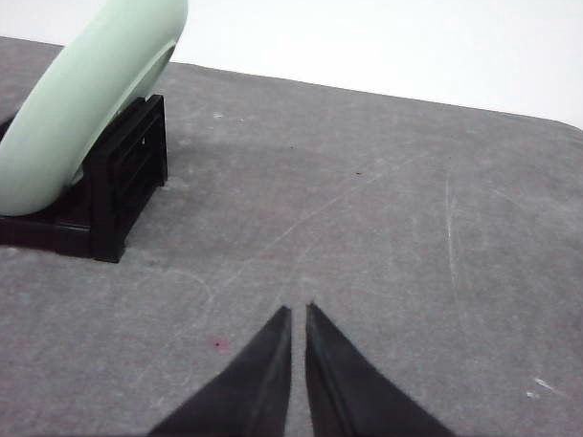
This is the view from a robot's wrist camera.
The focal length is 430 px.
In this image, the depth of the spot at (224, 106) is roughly 566 millimeters.
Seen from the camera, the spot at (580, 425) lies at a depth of 240 millimeters.
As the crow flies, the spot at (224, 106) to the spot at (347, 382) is 525 millimeters.
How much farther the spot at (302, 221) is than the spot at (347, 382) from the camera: 290 millimeters.
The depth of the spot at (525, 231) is 403 millimeters.
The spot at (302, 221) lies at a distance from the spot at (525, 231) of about 211 millimeters.
